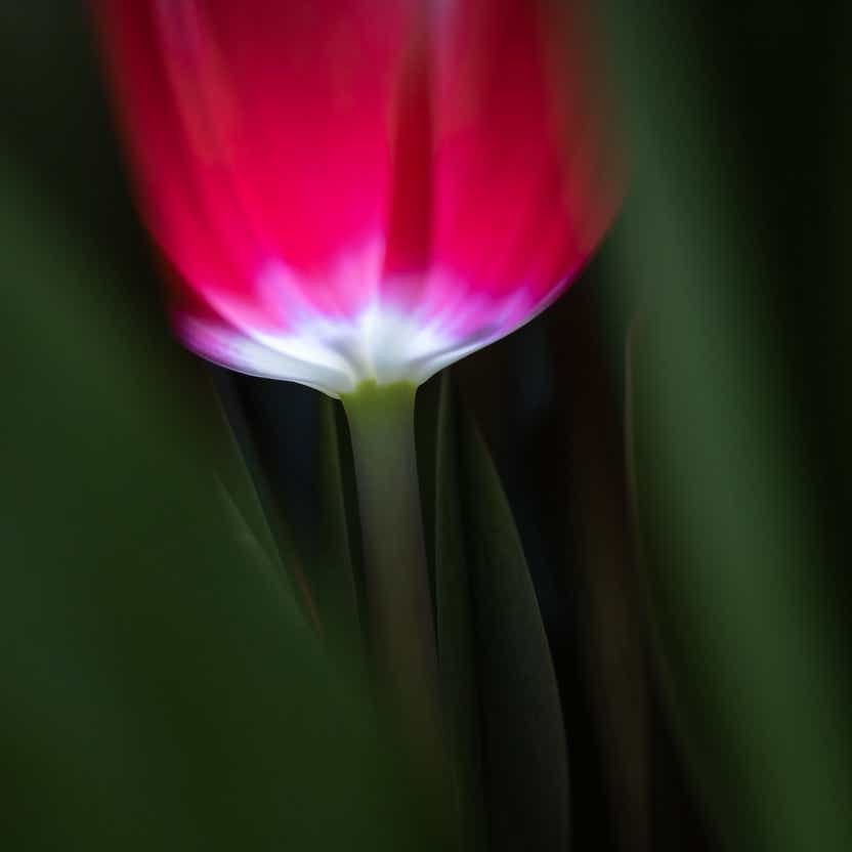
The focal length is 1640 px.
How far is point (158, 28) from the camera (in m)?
0.14
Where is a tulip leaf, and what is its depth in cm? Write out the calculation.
Position in the image: (512, 672)
Opposite edges: (466, 417), (540, 850)
Apparent size = √((540 − 466)² + (850 − 417)²) = 439 px
Physical size ≈ 4.8 cm
Distance from the camera = focal length × physical size ÷ apparent size = 1640 × 4.8 ÷ 439 = 17.9 cm
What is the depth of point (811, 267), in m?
0.13
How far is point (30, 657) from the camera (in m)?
0.12
